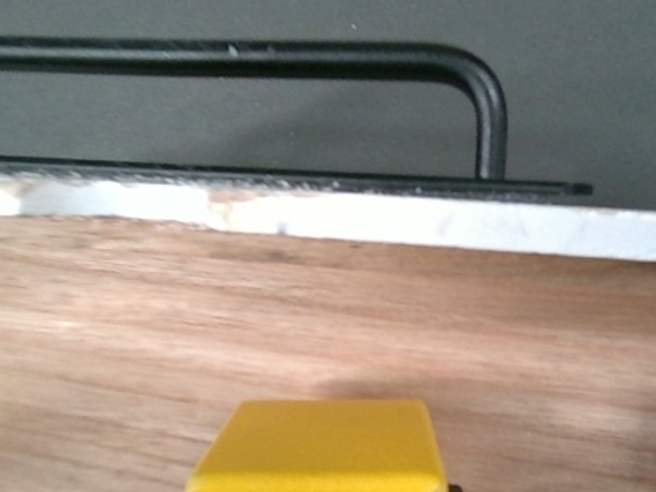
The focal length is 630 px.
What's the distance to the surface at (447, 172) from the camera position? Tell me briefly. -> Looks like 28.1 cm.
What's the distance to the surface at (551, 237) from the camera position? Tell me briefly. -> Looks like 11.4 cm.
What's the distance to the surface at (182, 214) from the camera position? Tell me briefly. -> Looks like 13.0 cm.
